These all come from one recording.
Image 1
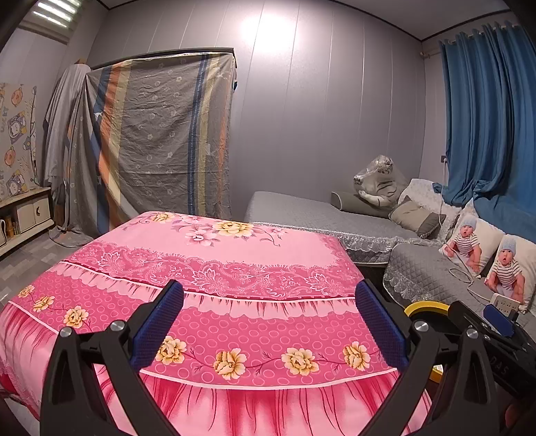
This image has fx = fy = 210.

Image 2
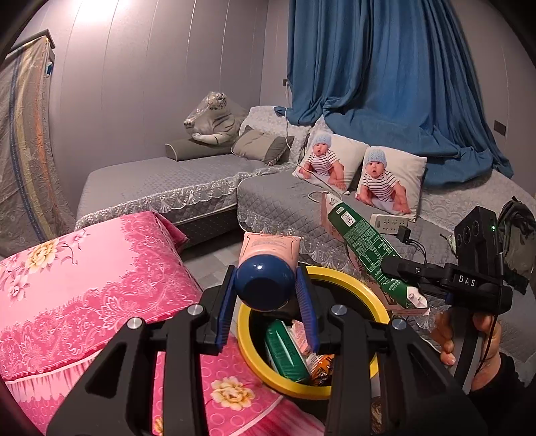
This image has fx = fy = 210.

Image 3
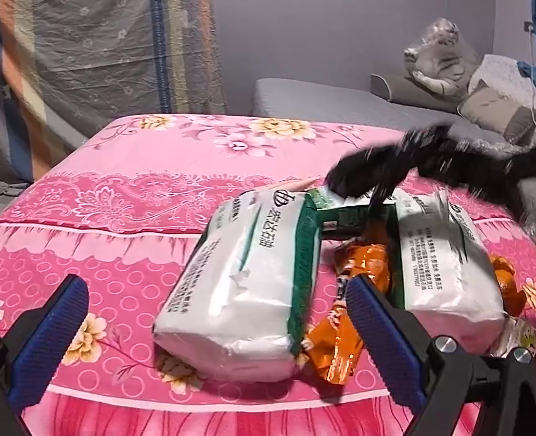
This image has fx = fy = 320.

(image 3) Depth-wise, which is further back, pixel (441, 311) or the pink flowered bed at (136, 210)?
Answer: pink flowered bed at (136, 210)
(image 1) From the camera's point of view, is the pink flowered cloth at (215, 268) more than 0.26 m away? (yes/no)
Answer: Yes.
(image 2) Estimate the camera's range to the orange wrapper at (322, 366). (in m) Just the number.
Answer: 0.34
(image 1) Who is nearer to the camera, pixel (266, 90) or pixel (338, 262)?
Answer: pixel (338, 262)
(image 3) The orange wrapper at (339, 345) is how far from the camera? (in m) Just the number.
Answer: 0.19
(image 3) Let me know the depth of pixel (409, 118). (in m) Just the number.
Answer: 1.41
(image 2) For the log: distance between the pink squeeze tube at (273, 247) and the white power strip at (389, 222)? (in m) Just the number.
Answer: 0.80
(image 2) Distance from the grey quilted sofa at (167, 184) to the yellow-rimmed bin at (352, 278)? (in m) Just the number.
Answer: 1.04
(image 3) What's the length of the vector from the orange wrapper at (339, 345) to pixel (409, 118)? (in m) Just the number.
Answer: 1.49
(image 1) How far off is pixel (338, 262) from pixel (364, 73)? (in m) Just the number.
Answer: 2.32
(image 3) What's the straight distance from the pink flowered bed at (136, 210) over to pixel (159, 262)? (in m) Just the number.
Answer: 0.10
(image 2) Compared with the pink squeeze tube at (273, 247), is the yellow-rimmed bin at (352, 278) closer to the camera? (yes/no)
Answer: No.
